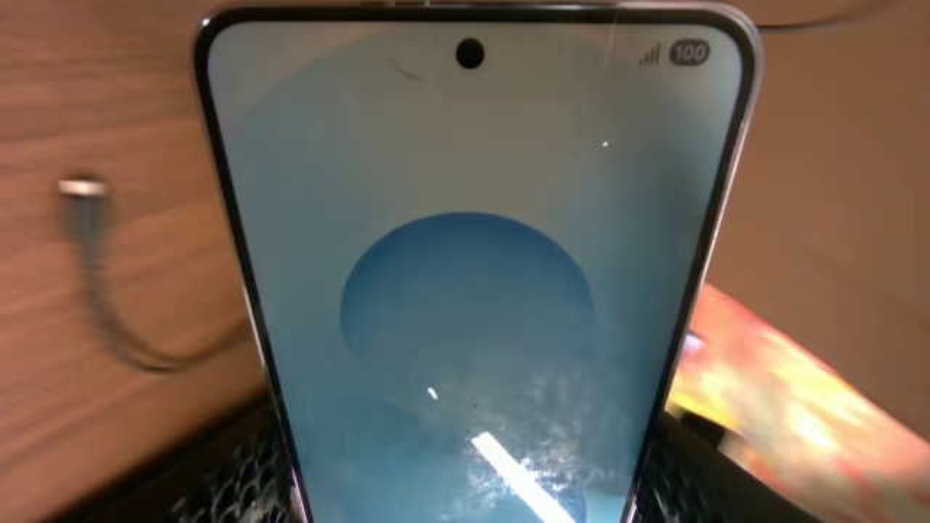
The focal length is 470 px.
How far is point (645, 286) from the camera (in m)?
0.070
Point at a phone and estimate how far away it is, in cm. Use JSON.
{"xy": [475, 153], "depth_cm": 6.3}
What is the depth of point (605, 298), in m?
0.071
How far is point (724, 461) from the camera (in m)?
0.070
